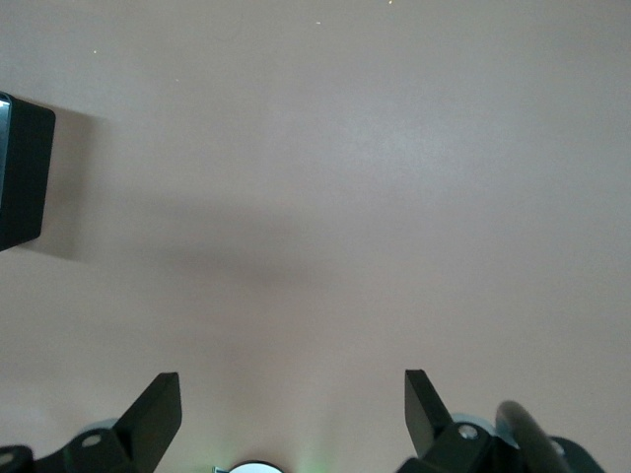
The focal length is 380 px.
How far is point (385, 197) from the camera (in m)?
0.632
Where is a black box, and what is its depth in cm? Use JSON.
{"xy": [27, 123], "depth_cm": 55.5}
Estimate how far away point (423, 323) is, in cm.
66.8
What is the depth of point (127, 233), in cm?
66.1
